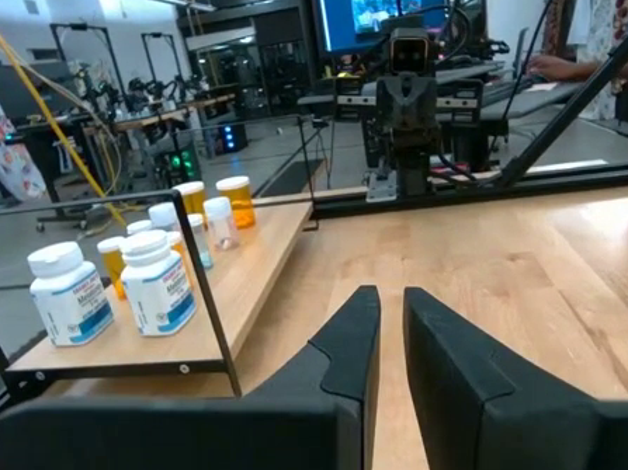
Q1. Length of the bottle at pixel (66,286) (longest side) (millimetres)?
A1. 90 millimetres

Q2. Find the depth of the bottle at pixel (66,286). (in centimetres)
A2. 38 centimetres

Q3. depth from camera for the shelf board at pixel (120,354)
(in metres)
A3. 0.37 metres

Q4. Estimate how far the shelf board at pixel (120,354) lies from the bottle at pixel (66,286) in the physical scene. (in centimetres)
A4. 7 centimetres

